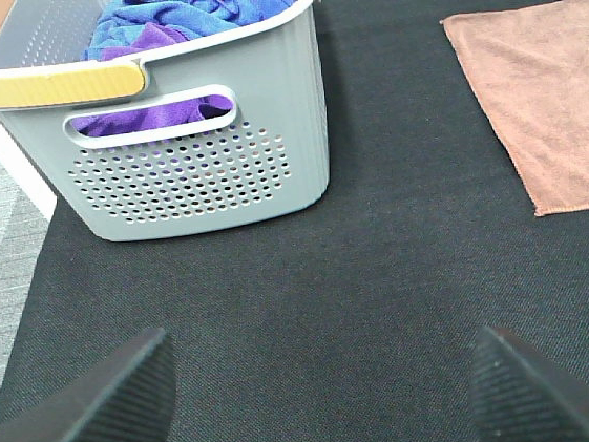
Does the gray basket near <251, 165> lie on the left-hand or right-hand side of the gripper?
left
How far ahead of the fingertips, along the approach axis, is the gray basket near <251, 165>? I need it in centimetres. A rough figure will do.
30
